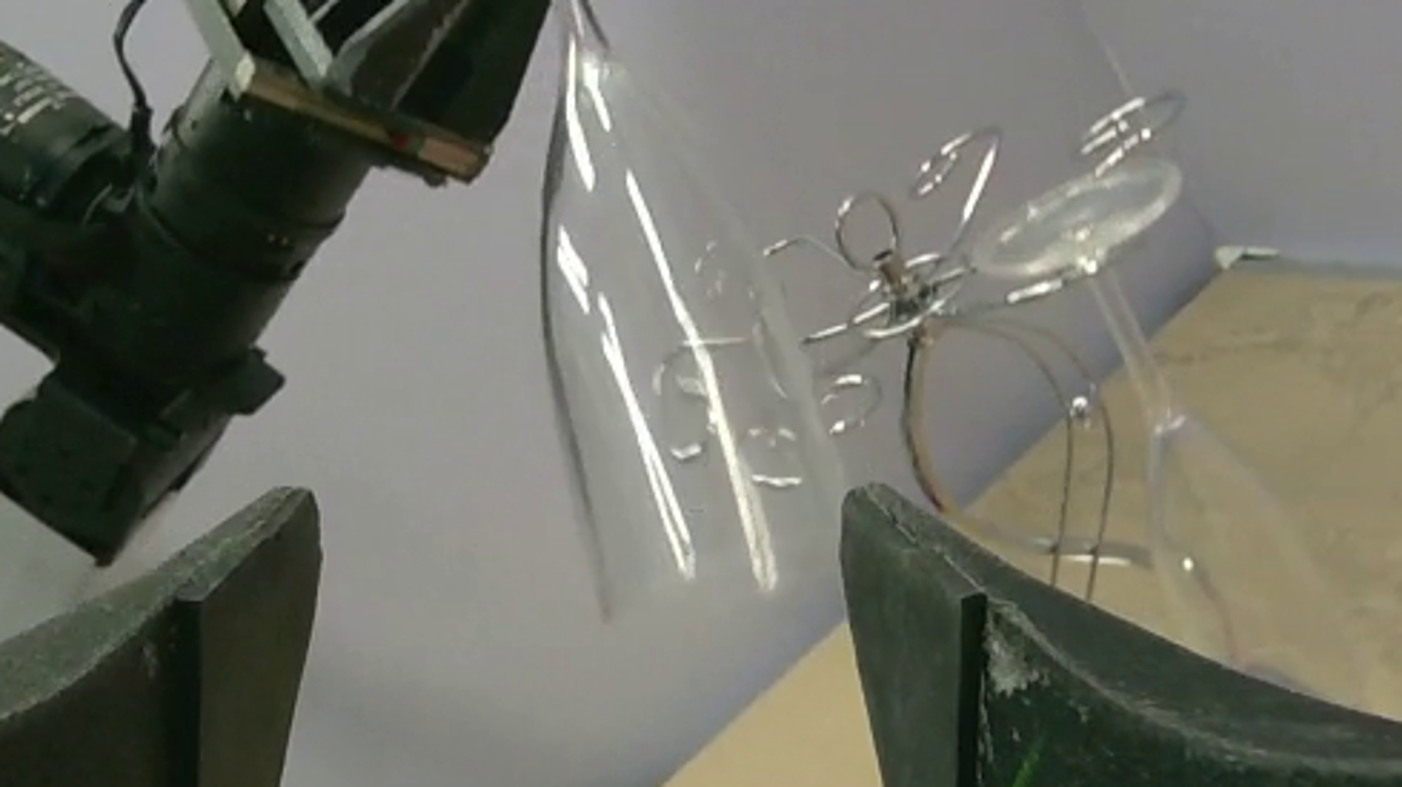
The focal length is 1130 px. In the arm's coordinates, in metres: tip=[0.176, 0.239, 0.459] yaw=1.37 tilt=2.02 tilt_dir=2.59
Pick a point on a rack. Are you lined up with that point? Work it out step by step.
Rack: pixel (914, 301)
Spot straight below the gripper: below the image
Offset right in the image ≈ 0.077 m
Offset up in the image ≈ 0.305 m
Image right, in the arm's axes = (cos(yaw), sin(yaw)) = (cos(1.37), sin(1.37)) = (0.199, 0.980)
Image up, in the arm's axes = (-sin(yaw), cos(yaw)) = (-0.980, 0.199)
Move = offset right × image right + offset up × image up = 0.077 × (0.199, 0.980) + 0.305 × (-0.980, 0.199) = (-0.284, 0.136) m
New position = tip + move = (0.176, 0.239) + (-0.284, 0.136) = (-0.108, 0.375) m
Distance to move = √((-0.284)² + 0.136²) = 0.315 m
Lined up (within 0.02 m)? 0.315 ≥ 0.02, so no
